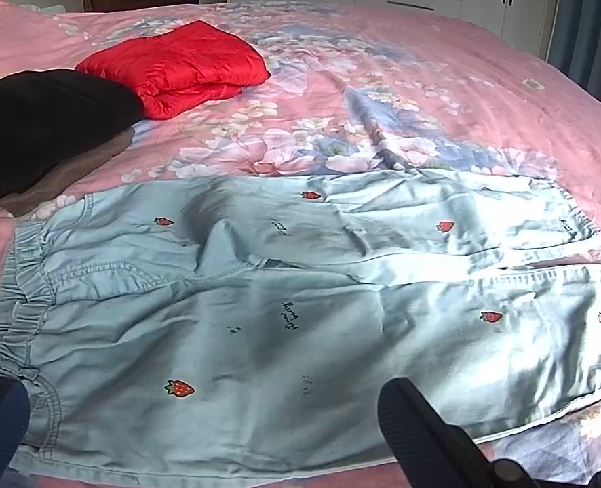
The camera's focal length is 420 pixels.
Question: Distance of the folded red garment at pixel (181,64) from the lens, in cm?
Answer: about 53.3 cm

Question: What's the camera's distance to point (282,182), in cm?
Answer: about 45.2 cm

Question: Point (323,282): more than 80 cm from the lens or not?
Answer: nope

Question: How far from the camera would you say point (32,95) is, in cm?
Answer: about 42.4 cm

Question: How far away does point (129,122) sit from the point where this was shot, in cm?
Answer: about 48.4 cm

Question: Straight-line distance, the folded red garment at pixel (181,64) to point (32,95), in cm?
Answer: about 21.2 cm

